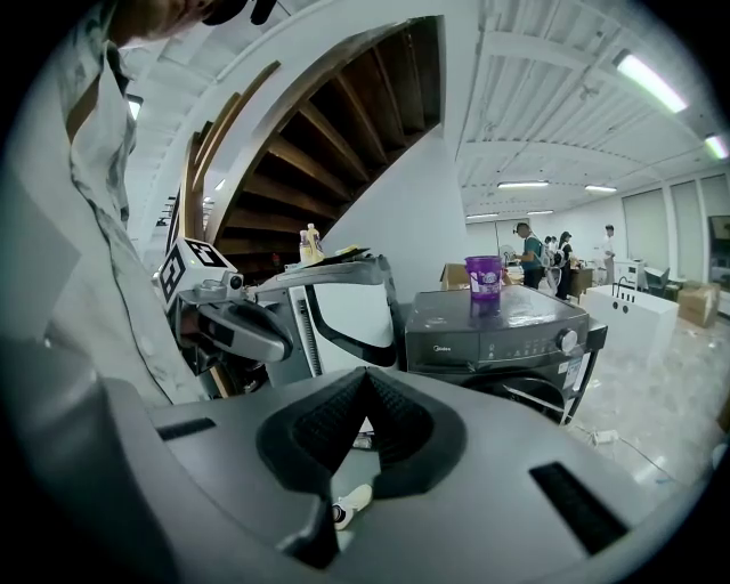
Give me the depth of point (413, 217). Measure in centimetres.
I'd estimate 176.9 cm.
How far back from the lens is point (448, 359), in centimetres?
Estimated at 45.9 cm.
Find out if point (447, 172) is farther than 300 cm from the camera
No.
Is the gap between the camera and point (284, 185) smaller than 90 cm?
No.
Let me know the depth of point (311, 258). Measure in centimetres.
About 89.5 cm from the camera.
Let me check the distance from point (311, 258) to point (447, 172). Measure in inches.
Approximately 68.9 in.
